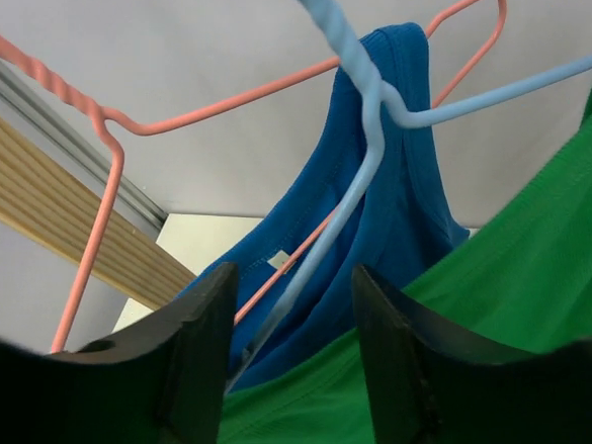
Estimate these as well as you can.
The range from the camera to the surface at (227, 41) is 41 centimeters.
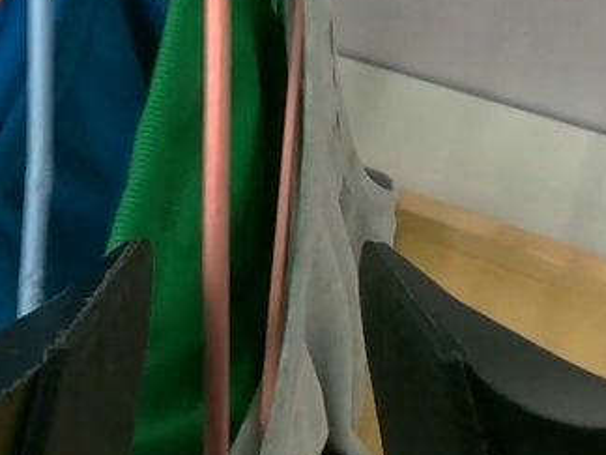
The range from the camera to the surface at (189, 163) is 21 centimeters.
